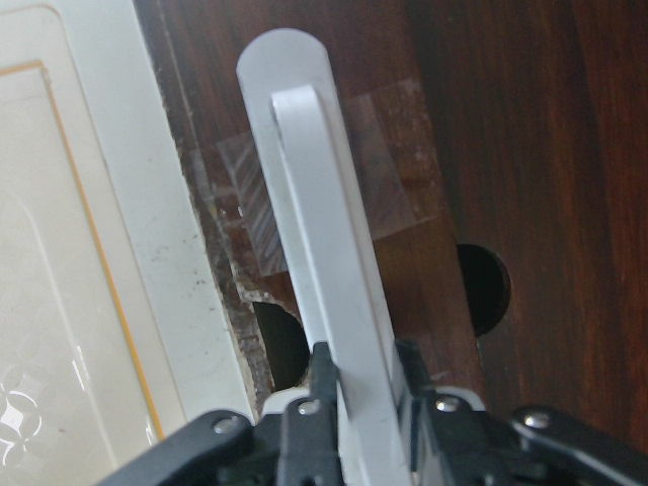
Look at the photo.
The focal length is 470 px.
Along the camera's viewing axis, pixel (270, 49) is 151 millimeters out.
The scene depth at the handle seen at (309, 234) is 139 millimeters.
Pixel (381, 183) sits 175 millimeters from the camera.
The real-world distance between pixel (596, 169) and the handle seen at (309, 234) is approximately 121 millimeters.
